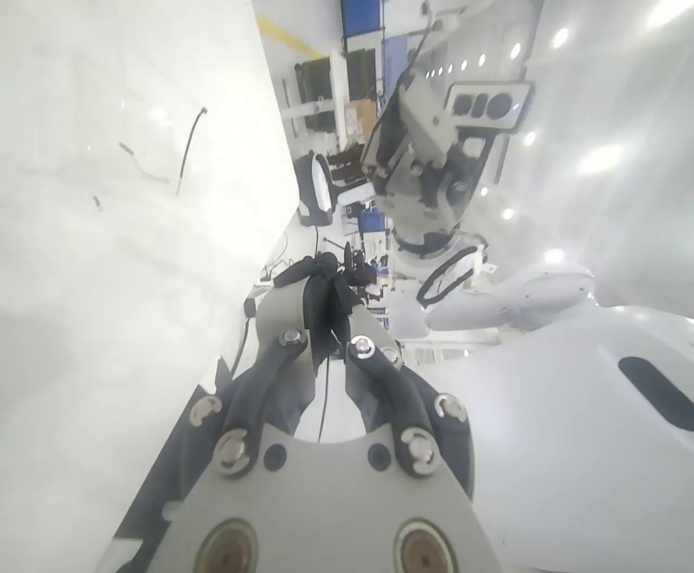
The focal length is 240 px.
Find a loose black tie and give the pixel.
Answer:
(188, 148)

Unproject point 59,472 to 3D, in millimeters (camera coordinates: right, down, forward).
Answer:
(-191, 131, 168)

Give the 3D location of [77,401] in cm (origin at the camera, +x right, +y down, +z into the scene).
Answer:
(-19.1, 8.7, 18.0)

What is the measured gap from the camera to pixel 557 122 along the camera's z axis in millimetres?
3768

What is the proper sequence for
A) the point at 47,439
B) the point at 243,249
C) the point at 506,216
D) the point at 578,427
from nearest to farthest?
1. the point at 47,439
2. the point at 578,427
3. the point at 243,249
4. the point at 506,216

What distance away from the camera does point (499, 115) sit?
20.2cm

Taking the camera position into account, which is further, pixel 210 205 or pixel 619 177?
pixel 619 177

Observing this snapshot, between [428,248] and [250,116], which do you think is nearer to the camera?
[428,248]

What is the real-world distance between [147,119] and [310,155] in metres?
2.133

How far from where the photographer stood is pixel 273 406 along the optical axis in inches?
2.97

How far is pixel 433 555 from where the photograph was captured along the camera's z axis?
0.043 meters

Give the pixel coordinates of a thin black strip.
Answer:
(326, 390)

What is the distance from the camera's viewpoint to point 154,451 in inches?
9.35

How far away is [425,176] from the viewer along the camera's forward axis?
0.544 feet

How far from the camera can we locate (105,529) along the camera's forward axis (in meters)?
0.193

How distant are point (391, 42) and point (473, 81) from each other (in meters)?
6.479

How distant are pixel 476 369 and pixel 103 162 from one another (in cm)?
45.7

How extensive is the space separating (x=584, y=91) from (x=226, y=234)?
5.400 meters

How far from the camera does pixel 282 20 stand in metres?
2.236
